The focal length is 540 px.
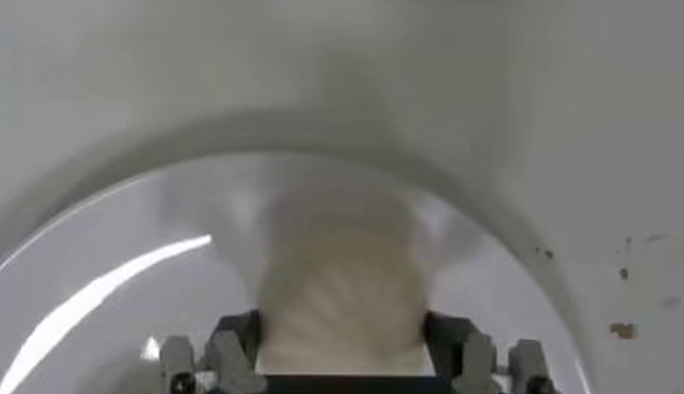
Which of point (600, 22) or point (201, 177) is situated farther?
point (600, 22)

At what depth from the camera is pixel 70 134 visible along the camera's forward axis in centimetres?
24.0

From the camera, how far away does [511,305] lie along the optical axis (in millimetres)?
258

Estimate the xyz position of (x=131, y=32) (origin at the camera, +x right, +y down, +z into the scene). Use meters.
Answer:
(-0.098, -0.076, 0.245)

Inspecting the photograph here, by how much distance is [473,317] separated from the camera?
0.852 feet

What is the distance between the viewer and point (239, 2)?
0.830 ft

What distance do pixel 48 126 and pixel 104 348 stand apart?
103 millimetres

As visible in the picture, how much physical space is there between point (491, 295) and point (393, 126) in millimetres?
93

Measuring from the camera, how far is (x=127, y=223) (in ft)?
0.736

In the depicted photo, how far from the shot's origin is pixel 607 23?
0.934ft

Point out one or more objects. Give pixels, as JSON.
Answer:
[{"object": "baozi", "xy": [343, 295]}]

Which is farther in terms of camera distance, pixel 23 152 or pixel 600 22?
pixel 600 22

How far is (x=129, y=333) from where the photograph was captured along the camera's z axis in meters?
0.237

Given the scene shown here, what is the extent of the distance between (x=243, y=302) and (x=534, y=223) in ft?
0.494

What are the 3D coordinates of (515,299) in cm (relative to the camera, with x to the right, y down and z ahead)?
(8.1, 4.8, 25.8)

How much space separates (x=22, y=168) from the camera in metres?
0.236

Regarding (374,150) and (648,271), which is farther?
(648,271)

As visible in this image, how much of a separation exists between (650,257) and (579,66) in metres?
0.106
